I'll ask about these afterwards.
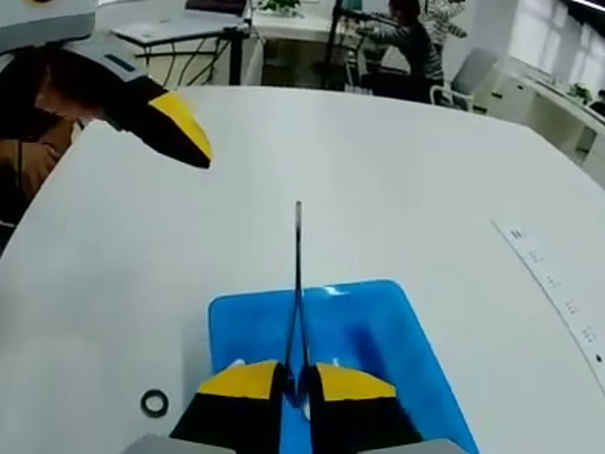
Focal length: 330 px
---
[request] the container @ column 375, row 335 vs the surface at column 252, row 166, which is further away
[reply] the surface at column 252, row 166
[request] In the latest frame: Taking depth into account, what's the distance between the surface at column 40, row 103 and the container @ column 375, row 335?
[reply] 11.1 in
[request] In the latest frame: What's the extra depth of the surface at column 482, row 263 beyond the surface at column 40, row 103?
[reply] 6.5 in
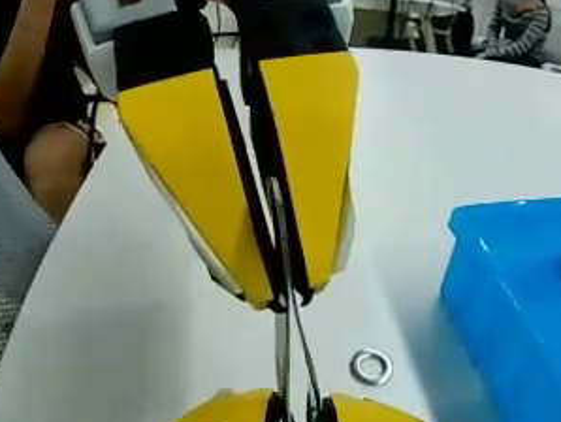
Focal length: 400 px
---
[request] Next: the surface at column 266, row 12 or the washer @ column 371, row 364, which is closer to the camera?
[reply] the surface at column 266, row 12
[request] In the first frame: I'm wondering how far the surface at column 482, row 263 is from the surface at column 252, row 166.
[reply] 11.6 in
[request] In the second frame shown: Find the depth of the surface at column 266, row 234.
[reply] 2.8 in
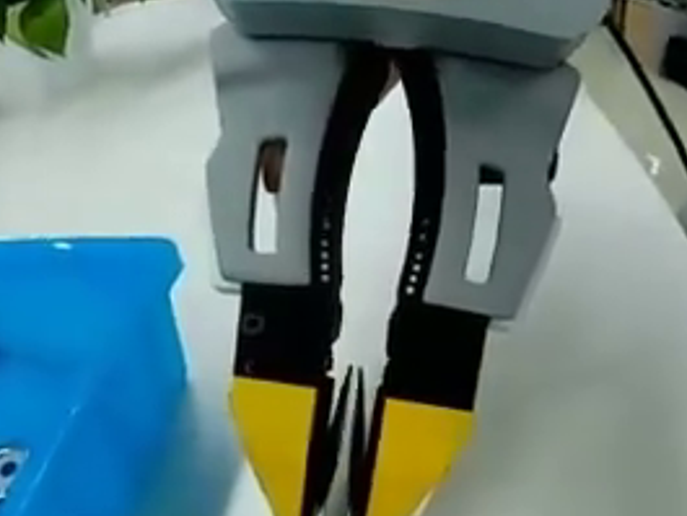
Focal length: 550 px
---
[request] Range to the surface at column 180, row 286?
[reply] 9.2 in
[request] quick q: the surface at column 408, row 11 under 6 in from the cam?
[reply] yes
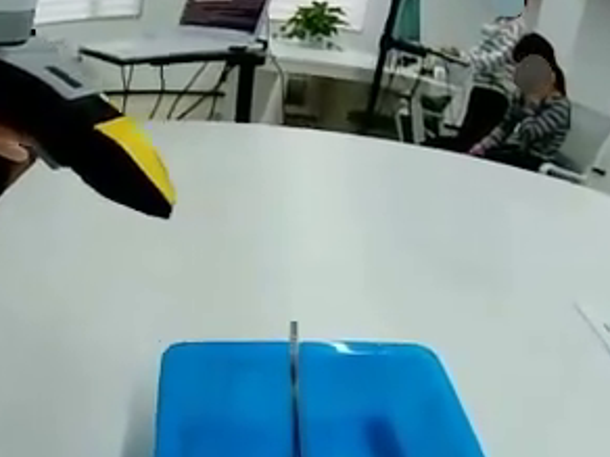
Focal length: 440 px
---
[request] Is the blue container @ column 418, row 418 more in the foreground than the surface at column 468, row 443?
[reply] no
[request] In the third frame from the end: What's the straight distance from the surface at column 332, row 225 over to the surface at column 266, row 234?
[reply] 0.5 in
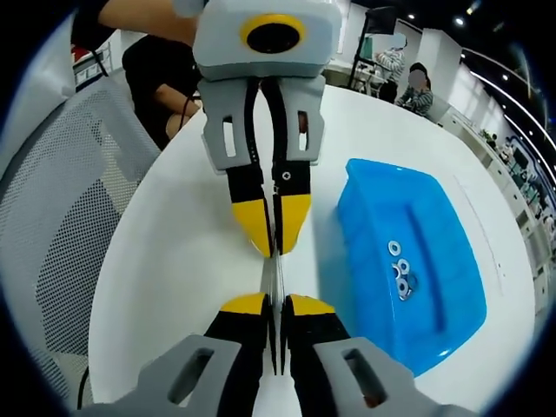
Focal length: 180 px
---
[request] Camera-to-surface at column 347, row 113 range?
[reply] 14.1 in
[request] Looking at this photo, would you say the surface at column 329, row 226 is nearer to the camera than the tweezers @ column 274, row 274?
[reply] no
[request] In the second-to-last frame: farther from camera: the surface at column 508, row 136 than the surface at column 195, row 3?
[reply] yes
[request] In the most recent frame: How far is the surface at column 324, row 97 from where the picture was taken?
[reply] 16.3 in
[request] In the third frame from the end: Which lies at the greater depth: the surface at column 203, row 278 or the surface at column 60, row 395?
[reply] the surface at column 203, row 278
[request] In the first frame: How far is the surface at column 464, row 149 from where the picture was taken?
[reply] 21.9 in
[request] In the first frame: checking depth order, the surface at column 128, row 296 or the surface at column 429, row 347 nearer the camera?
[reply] the surface at column 429, row 347
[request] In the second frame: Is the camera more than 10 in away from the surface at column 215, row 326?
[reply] no
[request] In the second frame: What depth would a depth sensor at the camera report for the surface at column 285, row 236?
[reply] 2.8 in
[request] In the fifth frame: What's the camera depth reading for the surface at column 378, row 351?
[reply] 1.8 in
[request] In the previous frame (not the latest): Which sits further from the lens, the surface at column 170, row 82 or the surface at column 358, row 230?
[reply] the surface at column 170, row 82
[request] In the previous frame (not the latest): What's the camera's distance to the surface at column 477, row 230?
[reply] 18.6 in
